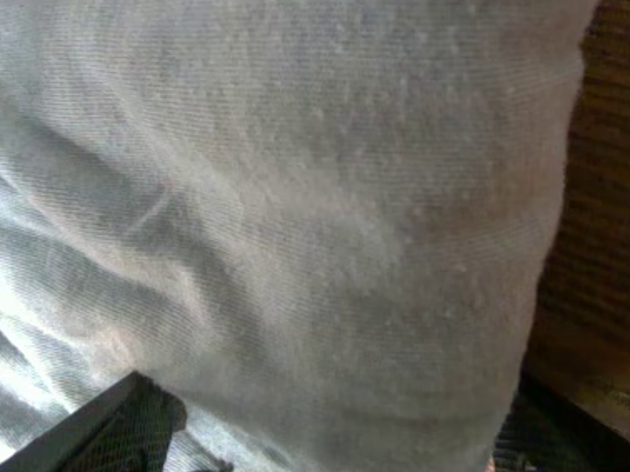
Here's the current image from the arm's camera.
how far should the hand go to the side and up or down to be in front of the fabric at [240, 89]
[m] No need to be exact. Digits only. Count left and up as positive.
0.01, 0.05

